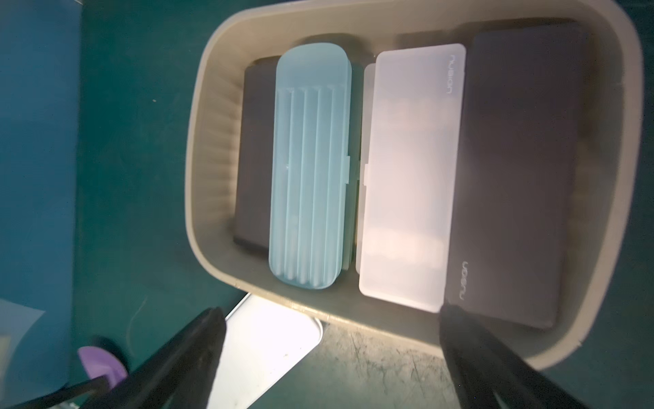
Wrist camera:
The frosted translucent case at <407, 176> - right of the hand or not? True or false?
True
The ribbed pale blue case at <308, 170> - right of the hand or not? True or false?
False
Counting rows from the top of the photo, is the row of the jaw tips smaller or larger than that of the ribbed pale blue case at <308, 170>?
Larger
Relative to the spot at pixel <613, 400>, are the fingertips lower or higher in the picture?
Higher
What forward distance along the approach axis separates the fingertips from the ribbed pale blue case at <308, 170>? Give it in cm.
Approx. 15.5 cm
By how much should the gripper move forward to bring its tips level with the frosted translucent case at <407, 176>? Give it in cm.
Approx. 13.5 cm
